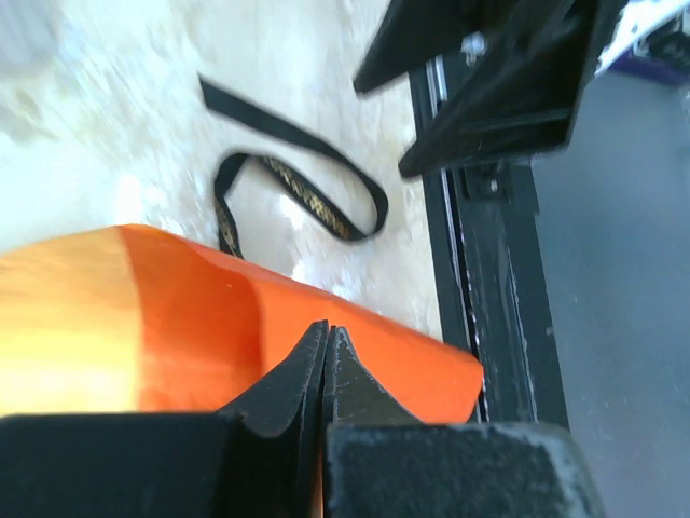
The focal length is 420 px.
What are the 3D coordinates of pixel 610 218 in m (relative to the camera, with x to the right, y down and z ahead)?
(0.358, -0.061, 0.575)

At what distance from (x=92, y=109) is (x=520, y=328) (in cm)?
47.7

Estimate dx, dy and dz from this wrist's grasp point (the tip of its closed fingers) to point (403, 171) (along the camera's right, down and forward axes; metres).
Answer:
(0.034, -0.070, 0.061)

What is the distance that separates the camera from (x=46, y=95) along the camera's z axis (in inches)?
13.42

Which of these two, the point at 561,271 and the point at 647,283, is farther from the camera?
the point at 647,283

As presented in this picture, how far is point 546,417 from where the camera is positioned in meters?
0.465

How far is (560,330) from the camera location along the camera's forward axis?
498 mm

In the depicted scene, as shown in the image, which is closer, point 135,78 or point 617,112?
point 135,78

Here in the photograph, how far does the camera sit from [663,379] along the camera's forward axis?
0.549m

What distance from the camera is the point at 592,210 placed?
0.565 m

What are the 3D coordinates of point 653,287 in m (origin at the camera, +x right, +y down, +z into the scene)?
(0.421, 0.035, 0.579)

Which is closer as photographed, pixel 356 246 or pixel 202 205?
pixel 202 205

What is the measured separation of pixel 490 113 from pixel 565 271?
0.398 metres

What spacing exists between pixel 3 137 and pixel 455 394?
0.412 metres

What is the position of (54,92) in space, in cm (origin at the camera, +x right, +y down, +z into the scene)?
(-24.6, -14.1, 34.4)

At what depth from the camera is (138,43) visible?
1.248 feet

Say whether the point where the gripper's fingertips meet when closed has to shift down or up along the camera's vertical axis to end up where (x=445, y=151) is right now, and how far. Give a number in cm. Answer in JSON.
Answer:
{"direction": "up", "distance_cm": 7.8}

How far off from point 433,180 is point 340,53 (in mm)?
177

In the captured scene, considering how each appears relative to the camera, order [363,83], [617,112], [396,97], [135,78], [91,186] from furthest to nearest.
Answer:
[617,112] → [396,97] → [135,78] → [91,186] → [363,83]

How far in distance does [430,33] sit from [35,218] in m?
0.315

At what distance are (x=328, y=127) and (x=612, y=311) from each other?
1.404 feet

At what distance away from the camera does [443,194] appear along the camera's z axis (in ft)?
1.585

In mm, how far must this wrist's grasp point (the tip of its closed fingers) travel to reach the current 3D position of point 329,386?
59

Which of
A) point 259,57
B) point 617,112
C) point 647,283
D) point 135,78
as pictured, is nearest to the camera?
point 135,78

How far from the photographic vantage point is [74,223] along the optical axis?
1.082 ft

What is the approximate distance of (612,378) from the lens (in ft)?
1.692

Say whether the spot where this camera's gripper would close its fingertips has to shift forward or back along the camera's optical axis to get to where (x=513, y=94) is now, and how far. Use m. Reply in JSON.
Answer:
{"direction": "forward", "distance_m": 0.035}
